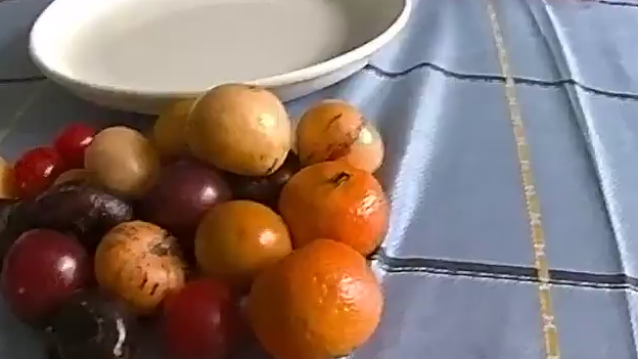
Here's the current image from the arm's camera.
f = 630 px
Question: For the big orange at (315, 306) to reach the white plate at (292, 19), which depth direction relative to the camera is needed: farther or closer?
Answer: farther

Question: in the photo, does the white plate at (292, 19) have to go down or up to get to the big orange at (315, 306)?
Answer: down

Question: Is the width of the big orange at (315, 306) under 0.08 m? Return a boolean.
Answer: true

